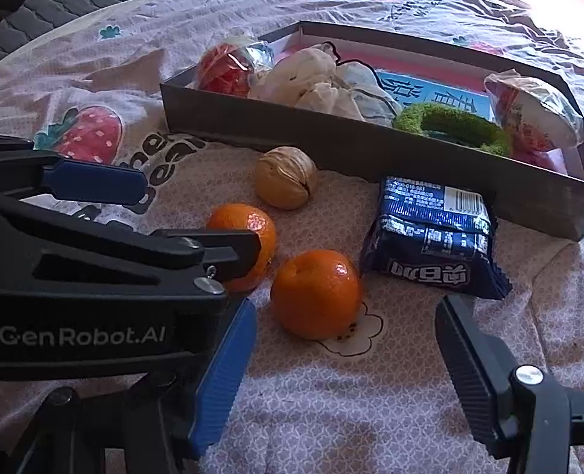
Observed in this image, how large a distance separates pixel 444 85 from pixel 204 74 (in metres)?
0.221

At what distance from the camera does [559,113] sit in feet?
0.579

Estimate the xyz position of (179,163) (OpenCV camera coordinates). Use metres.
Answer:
(-0.072, -0.045, 0.223)

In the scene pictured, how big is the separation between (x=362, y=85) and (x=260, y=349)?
184mm

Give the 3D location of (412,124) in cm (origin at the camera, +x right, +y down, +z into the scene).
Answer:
(7.1, -6.7, 20.4)

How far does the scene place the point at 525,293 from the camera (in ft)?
0.469

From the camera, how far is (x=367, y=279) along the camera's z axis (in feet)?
0.543

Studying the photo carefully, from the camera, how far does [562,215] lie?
6.39 inches

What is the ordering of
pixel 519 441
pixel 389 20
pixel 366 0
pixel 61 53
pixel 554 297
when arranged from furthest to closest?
pixel 366 0, pixel 389 20, pixel 61 53, pixel 554 297, pixel 519 441

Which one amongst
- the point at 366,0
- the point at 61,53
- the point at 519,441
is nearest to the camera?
the point at 519,441

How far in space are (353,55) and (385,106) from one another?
0.179m

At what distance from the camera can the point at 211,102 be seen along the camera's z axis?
232 mm

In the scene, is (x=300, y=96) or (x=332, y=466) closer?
(x=332, y=466)

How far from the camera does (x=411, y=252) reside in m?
0.148

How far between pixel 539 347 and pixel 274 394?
111 millimetres

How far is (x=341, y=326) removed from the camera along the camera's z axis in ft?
0.468

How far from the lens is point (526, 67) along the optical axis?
294 mm

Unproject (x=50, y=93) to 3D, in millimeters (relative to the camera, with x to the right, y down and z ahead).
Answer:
(-247, -133, 291)

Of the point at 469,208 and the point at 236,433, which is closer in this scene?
the point at 236,433

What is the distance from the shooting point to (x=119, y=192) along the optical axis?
17.3 cm

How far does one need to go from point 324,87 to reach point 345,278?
0.129 metres

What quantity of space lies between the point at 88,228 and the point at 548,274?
19.0 cm

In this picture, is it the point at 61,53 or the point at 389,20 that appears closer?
the point at 61,53
